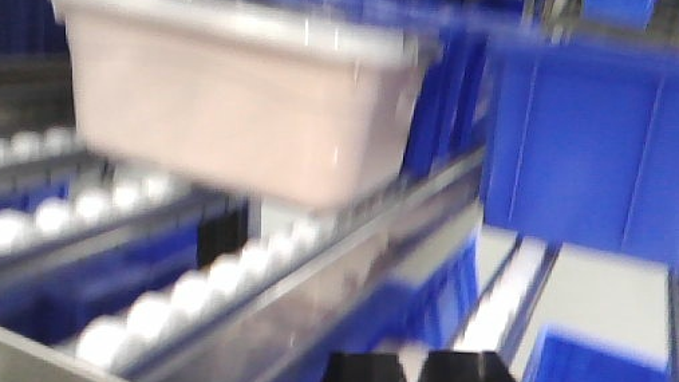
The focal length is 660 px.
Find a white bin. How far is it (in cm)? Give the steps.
Pixel: (232, 98)
Endpoints: (70, 53), (408, 133)
Apparent span = sqrt((408 - 70)^2 + (133 - 53)^2) = 347 px
Real span: about 30.1 cm
Depth = focal length * real span / apparent span = 660 * 30.1 / 347 = 57.3 cm
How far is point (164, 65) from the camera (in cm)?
54.3
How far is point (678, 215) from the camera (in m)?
0.552
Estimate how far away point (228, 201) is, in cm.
61.4
